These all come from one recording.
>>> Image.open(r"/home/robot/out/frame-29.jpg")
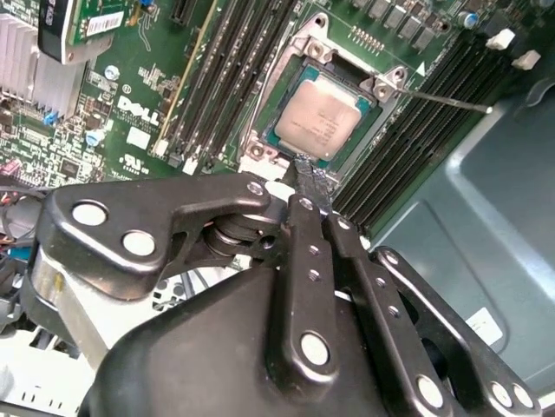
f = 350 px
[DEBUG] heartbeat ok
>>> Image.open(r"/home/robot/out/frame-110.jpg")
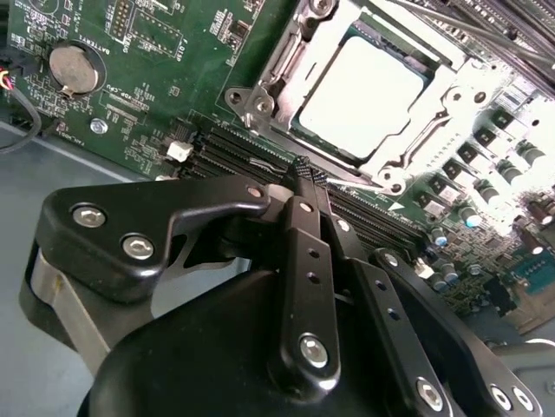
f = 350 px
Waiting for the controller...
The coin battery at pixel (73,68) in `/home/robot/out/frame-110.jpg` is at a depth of 14.6 cm.
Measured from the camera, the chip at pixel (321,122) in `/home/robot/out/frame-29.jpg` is 21.0 cm away.
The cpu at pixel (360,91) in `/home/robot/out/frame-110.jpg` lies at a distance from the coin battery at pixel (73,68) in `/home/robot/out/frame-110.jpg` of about 12.2 cm.
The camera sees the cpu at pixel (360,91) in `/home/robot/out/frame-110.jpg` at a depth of 14.4 cm.
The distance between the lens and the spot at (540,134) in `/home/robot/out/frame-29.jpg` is 18.0 cm.
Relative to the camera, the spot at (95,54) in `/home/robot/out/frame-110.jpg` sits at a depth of 14.7 cm.
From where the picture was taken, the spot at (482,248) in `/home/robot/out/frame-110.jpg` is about 20.4 cm away.
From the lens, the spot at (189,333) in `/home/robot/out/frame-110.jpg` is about 6.3 cm away.
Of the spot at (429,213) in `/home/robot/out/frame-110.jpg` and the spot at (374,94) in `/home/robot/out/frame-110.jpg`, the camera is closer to the spot at (374,94) in `/home/robot/out/frame-110.jpg`.
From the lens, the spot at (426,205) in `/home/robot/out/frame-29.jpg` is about 23.1 cm away.
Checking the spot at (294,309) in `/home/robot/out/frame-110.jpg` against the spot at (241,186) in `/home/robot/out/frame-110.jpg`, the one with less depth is the spot at (294,309) in `/home/robot/out/frame-110.jpg`.
